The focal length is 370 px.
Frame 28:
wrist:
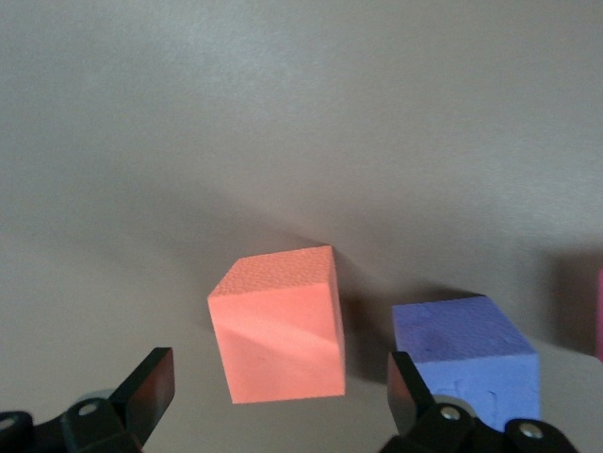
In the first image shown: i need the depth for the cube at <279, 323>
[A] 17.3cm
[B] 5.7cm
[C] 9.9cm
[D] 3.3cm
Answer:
A
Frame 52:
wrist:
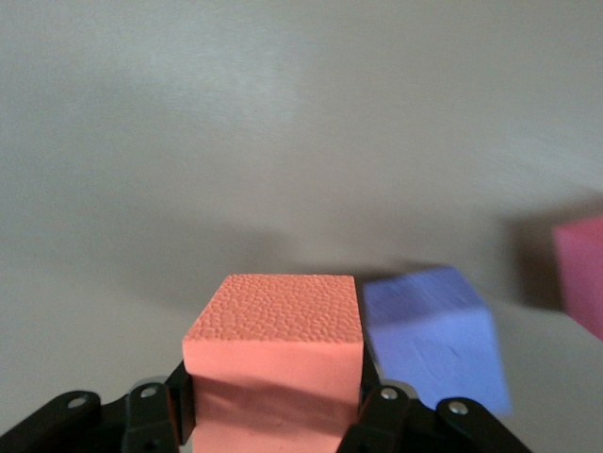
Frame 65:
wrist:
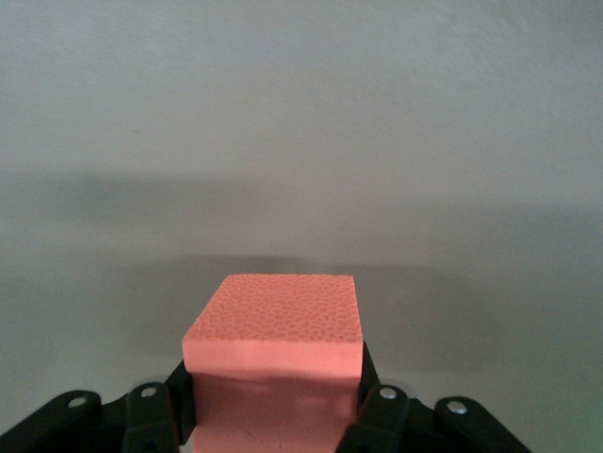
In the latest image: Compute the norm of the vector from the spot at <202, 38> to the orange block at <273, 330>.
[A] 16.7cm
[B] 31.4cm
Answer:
A
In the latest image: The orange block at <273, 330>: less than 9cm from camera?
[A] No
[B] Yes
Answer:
A
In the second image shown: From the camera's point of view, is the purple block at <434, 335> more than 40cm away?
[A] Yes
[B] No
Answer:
B
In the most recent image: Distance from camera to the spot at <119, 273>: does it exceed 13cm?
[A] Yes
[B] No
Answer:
A
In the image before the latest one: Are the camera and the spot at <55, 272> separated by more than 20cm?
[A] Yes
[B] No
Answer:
A
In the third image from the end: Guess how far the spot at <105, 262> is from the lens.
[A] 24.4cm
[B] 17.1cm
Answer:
A
